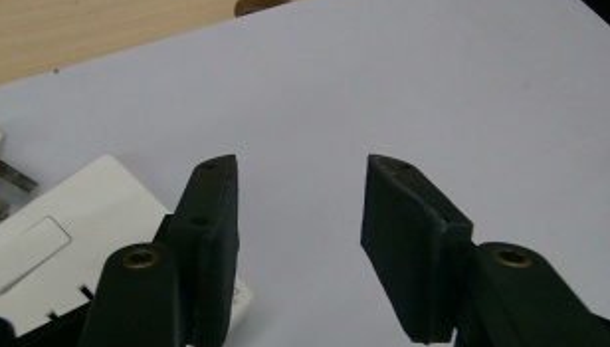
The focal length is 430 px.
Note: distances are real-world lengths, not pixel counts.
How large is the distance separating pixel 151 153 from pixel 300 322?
0.103 m

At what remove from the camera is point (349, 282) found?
19.4 centimetres

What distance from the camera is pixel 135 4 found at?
0.903ft

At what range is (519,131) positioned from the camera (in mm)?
275

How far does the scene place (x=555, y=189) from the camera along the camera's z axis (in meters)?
0.260

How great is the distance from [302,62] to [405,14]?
9.5 centimetres

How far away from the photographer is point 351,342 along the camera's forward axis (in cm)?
18.1

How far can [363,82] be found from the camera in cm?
26.0

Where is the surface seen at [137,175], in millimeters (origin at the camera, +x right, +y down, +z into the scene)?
(-77, 1, 193)

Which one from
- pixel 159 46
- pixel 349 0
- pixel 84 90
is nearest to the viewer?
pixel 84 90

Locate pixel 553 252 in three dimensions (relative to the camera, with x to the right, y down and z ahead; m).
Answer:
(0.132, 0.042, 0.236)

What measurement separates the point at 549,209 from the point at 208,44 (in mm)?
214

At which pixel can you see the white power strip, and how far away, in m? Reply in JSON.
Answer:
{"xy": [42, 268], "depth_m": 0.142}

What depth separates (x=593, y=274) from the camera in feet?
0.774

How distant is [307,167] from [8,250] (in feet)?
0.440

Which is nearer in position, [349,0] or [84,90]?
[84,90]

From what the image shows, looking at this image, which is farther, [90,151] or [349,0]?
[349,0]

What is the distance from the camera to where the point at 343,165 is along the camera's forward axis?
0.226m
